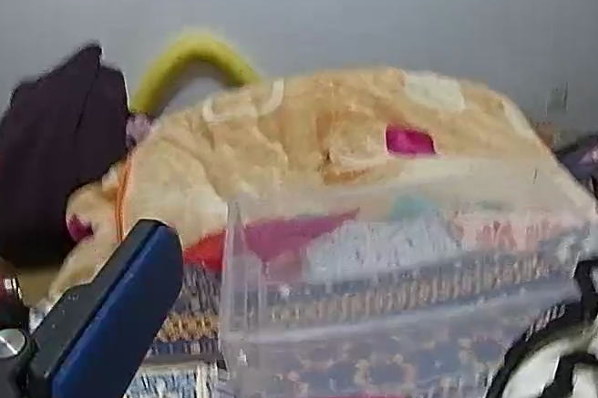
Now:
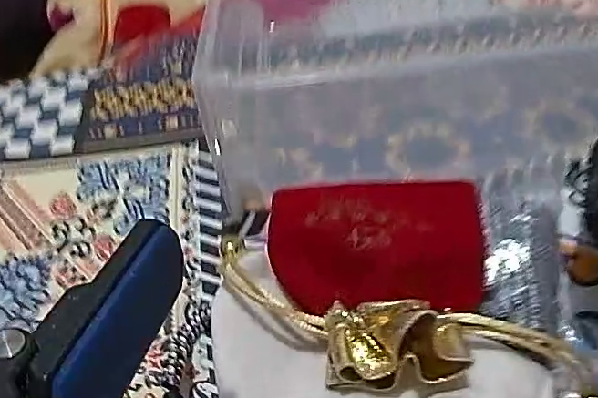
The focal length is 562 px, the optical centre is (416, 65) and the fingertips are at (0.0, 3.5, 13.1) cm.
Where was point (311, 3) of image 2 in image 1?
[301, 237]
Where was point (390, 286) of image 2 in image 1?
out of view
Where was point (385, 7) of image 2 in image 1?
[361, 246]
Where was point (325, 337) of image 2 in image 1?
out of view
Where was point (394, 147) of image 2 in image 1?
[361, 370]
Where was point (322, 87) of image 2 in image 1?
[308, 339]
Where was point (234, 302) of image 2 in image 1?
out of view
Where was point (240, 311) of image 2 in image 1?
out of view
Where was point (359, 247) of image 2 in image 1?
out of view
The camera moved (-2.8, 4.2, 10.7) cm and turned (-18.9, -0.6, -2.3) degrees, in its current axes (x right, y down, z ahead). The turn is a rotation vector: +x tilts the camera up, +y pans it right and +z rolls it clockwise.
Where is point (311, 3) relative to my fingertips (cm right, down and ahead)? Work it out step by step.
Same point in image 1: (301, 237)
Lens distortion: too large to triangulate
Depth by eye ~ 35.0 cm
Right of the camera ~ -6.7 cm
Down from the camera ~ -4.0 cm
Offset = (right, down, depth) - fingertips = (-6.7, -4.0, 35.0) - (0.0, 3.5, 13.1) = (-6.7, -7.5, 21.9) cm
Would the fingertips close on that exact spot? no
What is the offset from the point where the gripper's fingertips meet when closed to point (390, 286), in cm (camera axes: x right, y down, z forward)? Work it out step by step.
Same point in image 1: out of view, so can't triangulate
Depth by eye ~ 15.6 cm
Right of the camera ~ -0.8 cm
Down from the camera ~ 6.5 cm
Offset = (right, down, depth) - fingertips = (-0.8, 6.5, 15.6) - (0.0, 3.5, 13.1) = (-0.8, 3.0, 2.5) cm
Would the fingertips close on that exact spot? no
